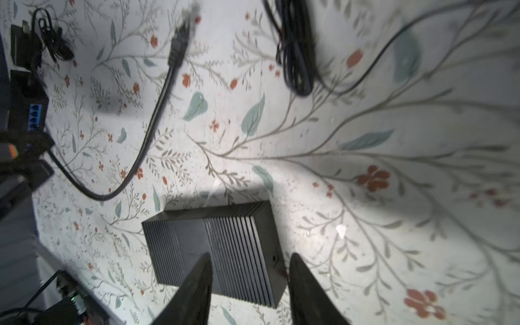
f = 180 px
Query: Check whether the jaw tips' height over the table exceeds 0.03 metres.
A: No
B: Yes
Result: B
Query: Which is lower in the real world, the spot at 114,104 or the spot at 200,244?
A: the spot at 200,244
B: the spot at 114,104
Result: B
